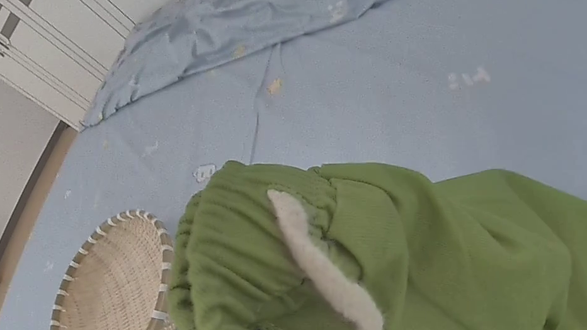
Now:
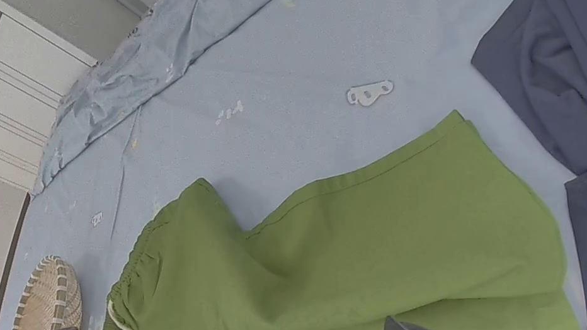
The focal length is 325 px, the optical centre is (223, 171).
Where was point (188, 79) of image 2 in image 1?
[369, 23]
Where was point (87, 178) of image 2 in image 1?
[180, 118]
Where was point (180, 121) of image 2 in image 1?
[367, 71]
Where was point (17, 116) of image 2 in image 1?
[77, 37]
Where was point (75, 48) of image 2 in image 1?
out of view
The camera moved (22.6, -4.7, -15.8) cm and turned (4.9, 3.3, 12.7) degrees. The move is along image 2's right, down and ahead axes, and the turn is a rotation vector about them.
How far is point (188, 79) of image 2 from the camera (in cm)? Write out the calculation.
Match in image 1: (369, 23)
Lens distortion: too large to triangulate
Depth ≈ 65.5 cm
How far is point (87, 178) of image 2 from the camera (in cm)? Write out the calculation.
Match in image 1: (180, 118)
Lens distortion: too large to triangulate
Depth ≈ 86.0 cm
